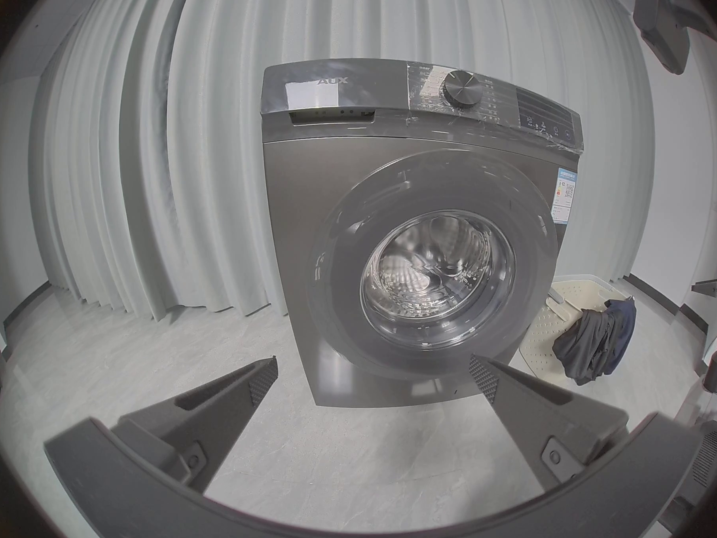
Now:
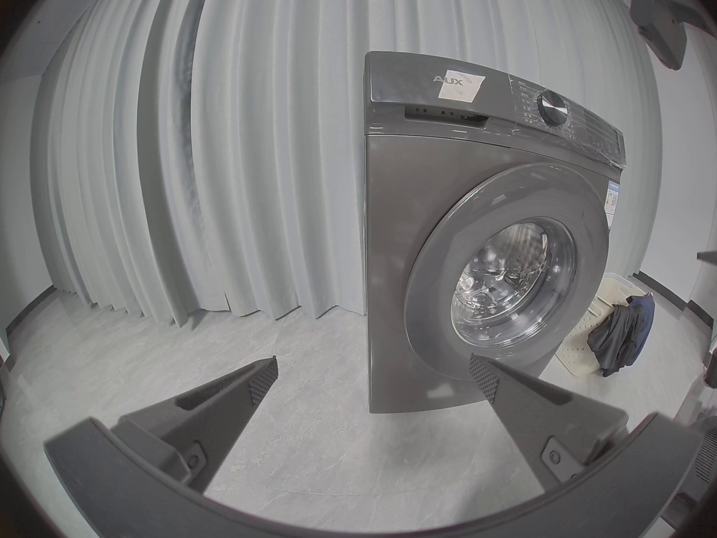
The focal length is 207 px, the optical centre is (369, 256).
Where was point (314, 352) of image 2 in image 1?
[276, 346]
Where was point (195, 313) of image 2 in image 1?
[174, 309]
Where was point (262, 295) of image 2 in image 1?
[233, 291]
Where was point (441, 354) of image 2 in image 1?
[361, 351]
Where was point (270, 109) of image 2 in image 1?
[236, 115]
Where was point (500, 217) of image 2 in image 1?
[396, 211]
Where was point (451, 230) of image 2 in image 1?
[338, 227]
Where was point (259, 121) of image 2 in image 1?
[226, 127]
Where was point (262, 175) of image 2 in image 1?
[229, 178]
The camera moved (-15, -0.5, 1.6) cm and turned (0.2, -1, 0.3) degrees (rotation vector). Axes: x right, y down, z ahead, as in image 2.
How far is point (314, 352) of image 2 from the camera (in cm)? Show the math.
In image 1: (276, 346)
Lens distortion: too large to triangulate
Depth ~ 76.7 cm
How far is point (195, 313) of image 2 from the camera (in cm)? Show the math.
In image 1: (174, 309)
Lens distortion: too large to triangulate
Depth ~ 92.1 cm
